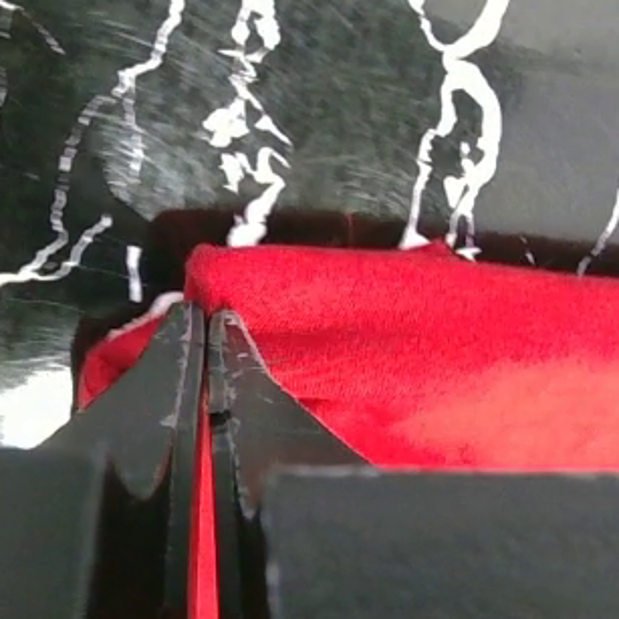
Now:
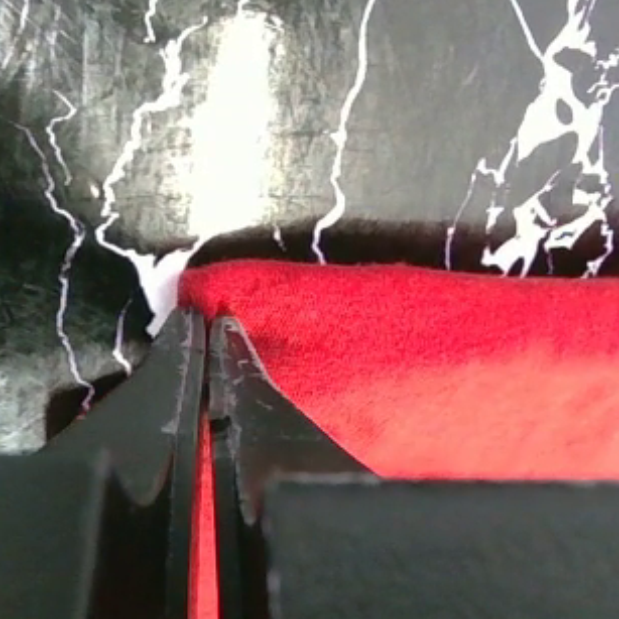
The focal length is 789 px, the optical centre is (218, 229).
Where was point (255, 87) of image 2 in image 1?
hidden
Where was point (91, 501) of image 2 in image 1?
on the gripper
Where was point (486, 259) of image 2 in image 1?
out of view
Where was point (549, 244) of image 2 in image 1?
out of view
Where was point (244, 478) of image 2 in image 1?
on the gripper
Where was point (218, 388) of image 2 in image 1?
on the gripper
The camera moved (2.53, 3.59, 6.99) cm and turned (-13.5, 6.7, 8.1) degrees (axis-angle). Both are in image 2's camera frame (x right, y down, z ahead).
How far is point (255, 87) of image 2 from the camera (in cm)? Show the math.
Same point in image 1: hidden, so can't triangulate
Depth by eye ≈ 13.9 cm
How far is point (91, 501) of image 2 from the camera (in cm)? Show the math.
Same point in image 1: it moves with the camera, so can't triangulate
Depth by eye ≈ 3.8 cm
